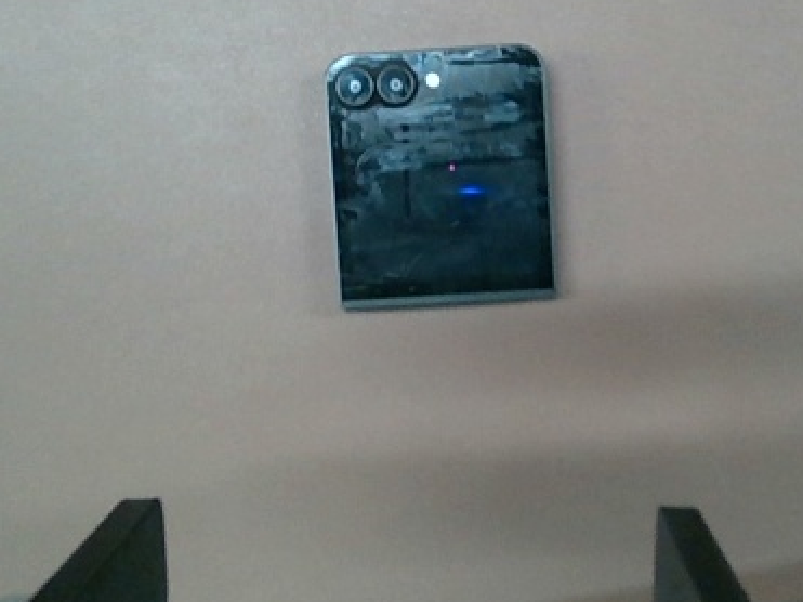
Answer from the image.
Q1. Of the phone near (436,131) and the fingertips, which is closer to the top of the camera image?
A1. The phone near (436,131).

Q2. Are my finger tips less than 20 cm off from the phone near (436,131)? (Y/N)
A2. Y.

